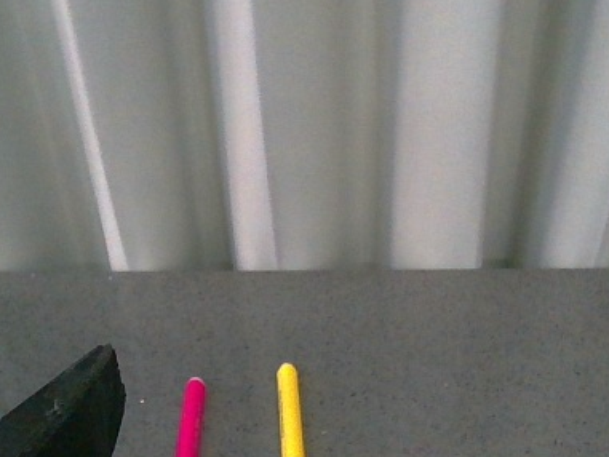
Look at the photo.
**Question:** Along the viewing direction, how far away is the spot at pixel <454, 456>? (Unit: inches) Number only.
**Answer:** 17.4

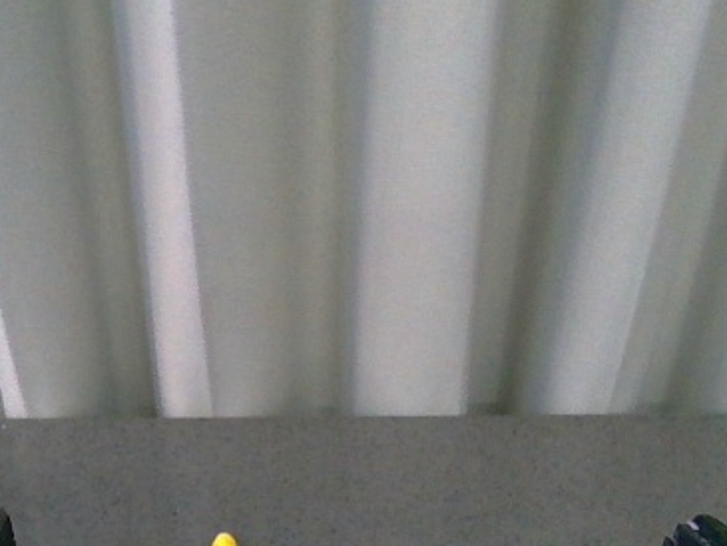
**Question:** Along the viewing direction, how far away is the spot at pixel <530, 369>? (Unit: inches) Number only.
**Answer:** 26.8

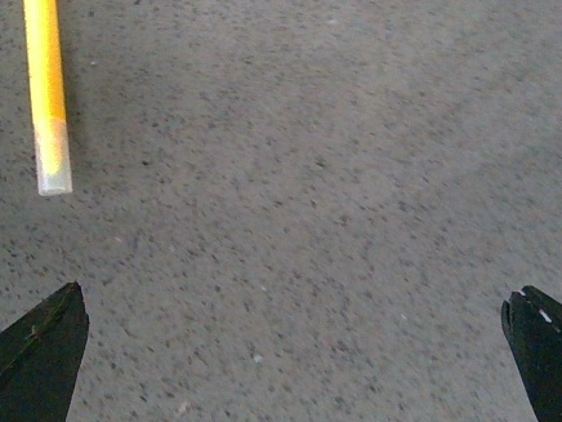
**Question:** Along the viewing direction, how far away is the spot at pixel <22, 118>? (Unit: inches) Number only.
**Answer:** 9.6

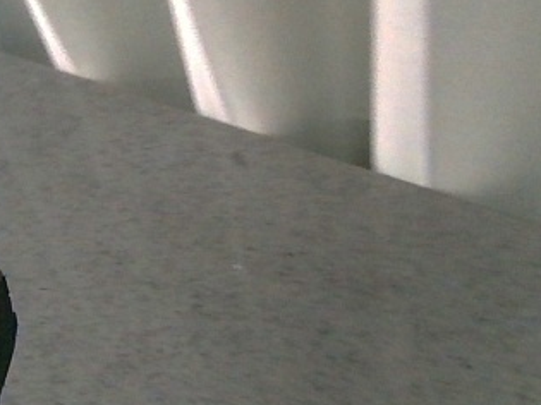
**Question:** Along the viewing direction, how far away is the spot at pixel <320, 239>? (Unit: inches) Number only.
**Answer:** 16.4

